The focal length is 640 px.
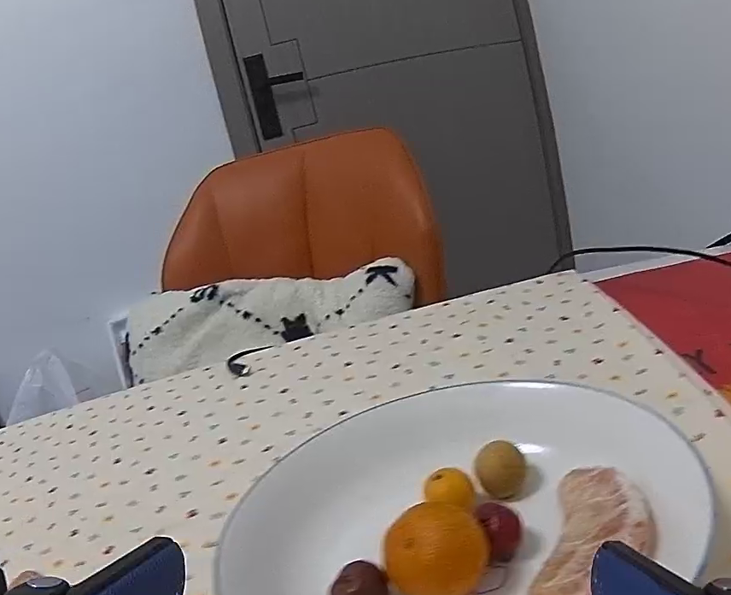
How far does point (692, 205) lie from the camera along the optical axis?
1.122 meters

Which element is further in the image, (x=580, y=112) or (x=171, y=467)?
(x=580, y=112)

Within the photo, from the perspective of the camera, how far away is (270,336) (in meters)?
0.897

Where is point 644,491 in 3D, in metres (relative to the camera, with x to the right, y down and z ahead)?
(0.117, 0.078, 0.241)

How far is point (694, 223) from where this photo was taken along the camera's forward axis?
3.707ft

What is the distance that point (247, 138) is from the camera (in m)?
1.667

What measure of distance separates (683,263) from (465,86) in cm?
127.7

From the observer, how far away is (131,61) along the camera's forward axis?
1.587 meters

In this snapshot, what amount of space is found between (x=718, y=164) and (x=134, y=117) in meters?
1.420

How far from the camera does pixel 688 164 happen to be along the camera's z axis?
1.099 meters

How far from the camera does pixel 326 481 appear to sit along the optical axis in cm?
30.5

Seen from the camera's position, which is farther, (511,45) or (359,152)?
(511,45)

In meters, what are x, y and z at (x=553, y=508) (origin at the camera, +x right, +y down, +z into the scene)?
(0.085, 0.093, 0.266)

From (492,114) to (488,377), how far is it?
56.59 inches

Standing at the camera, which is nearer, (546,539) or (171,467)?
(546,539)

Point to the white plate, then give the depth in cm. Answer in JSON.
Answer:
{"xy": [333, 503], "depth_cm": 29.8}

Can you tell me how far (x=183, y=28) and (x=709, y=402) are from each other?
164.1cm

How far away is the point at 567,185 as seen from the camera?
68.47 inches
